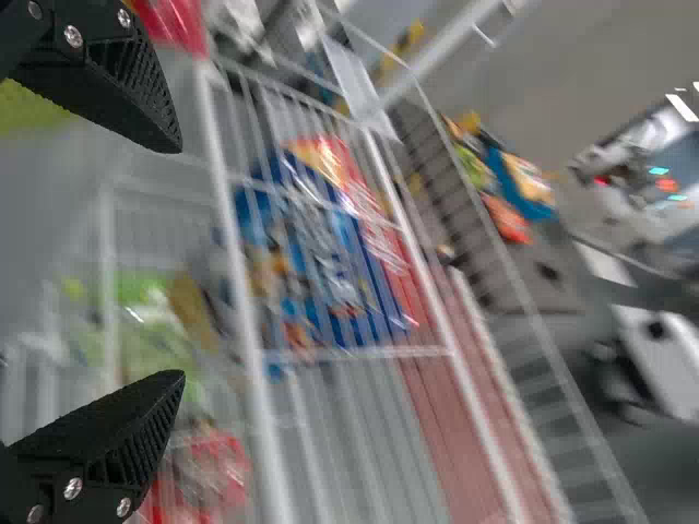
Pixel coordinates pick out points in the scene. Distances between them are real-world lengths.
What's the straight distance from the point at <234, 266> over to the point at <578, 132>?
about 1.964 m
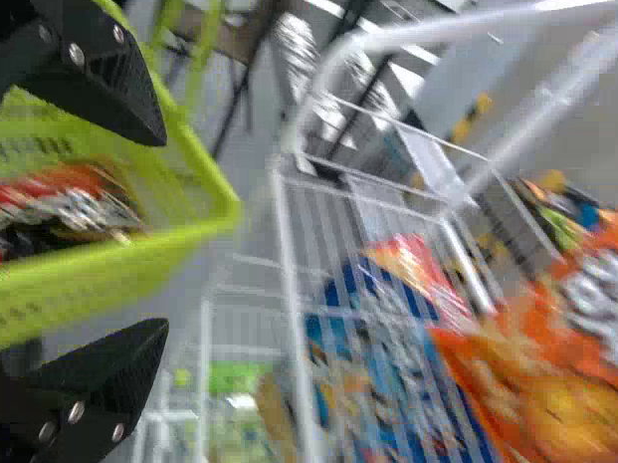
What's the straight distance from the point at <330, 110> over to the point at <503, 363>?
about 2.785 m
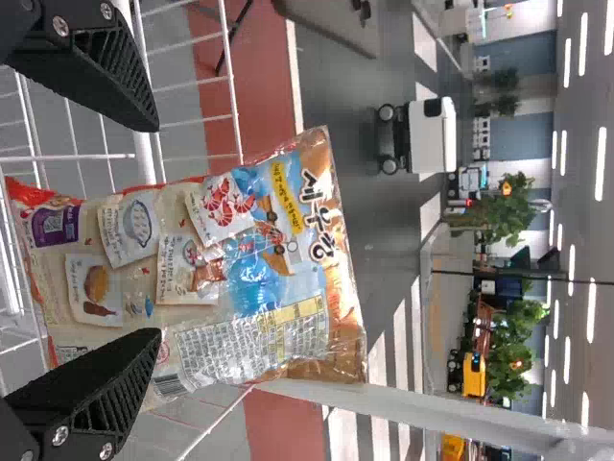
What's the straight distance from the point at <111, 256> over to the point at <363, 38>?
about 1.312 m
